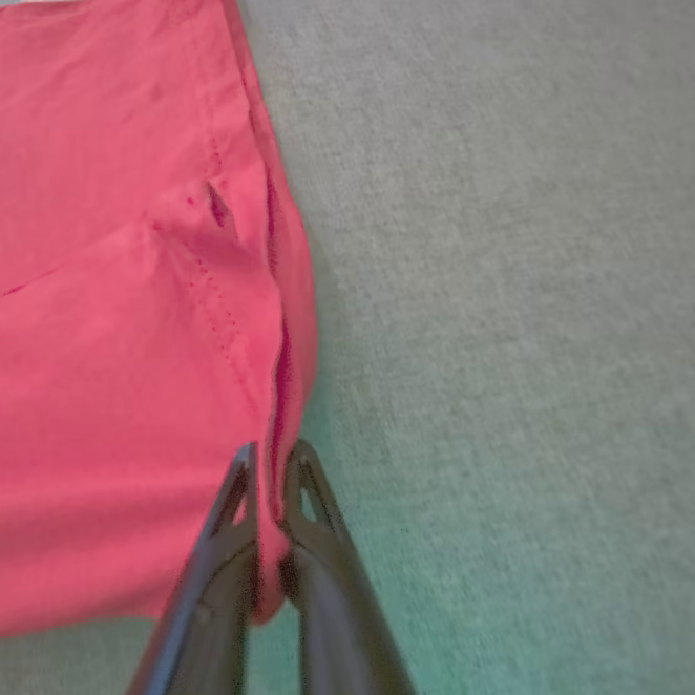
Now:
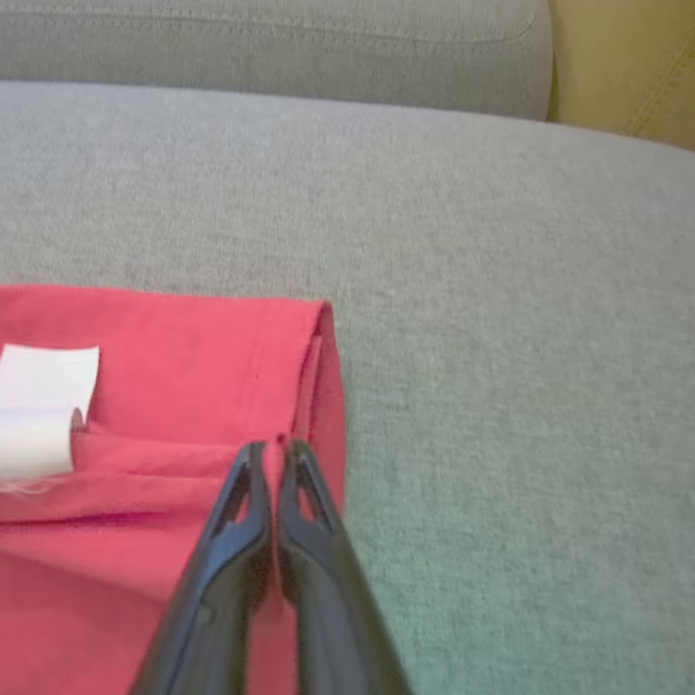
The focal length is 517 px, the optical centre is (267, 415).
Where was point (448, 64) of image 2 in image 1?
out of view
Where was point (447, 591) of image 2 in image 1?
[353, 83]
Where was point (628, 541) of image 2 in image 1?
[486, 28]
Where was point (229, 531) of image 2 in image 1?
on the gripper
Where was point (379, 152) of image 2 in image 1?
out of view
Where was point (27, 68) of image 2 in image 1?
out of view
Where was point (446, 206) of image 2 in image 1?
out of view
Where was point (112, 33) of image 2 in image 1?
out of view
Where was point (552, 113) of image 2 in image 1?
out of view
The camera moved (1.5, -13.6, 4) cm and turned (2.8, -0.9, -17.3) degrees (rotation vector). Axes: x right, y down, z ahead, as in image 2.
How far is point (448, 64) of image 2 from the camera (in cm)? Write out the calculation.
Match in image 1: out of view, so can't triangulate
Depth by eye ≈ 33.7 cm
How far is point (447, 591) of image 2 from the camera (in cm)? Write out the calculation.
Match in image 1: (353, 83)
Lens distortion: small
With the camera's turn undone = (353, 83) rotated by (-2.8, 0.9, 17.3) degrees = (448, 156)
Shift in y = 156 - 591 = -435 px
Pixels from centre = 156 - 415 = -259 px
Depth = (focal length * move down - pixels from centre * move ahead) / shift = (517 * (-13.6) - (-259) * 4) / (-435) = (-7031.2 - (-1036)) / (-435) = -5995.2 / (-435) = 13.8 cm
